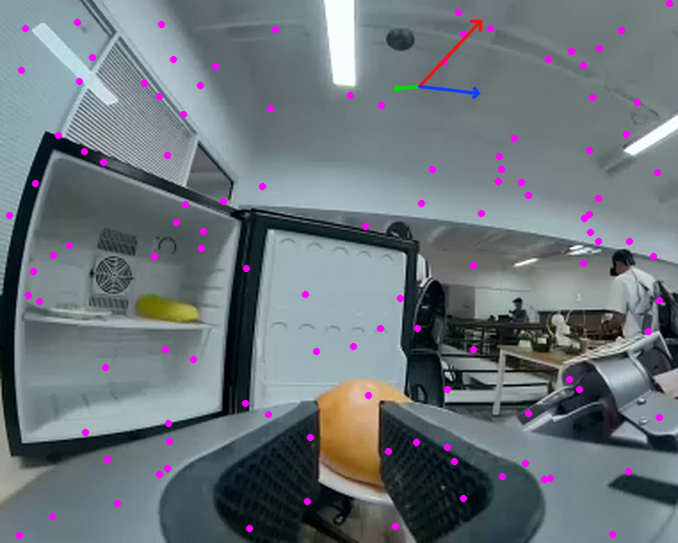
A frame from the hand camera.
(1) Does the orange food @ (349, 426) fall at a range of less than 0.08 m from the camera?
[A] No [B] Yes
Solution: [A] No
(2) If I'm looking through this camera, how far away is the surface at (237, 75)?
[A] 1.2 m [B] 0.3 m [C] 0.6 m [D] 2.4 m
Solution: [D] 2.4 m
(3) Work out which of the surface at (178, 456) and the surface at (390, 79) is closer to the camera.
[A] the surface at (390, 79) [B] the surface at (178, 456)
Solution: [B] the surface at (178, 456)
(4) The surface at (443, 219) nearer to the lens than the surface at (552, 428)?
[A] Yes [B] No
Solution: [B] No
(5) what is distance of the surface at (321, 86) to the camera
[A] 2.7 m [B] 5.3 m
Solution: [A] 2.7 m
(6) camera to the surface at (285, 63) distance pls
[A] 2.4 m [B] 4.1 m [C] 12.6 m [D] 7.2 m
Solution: [A] 2.4 m
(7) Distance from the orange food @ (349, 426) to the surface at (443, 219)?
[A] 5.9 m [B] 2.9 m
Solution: [B] 2.9 m
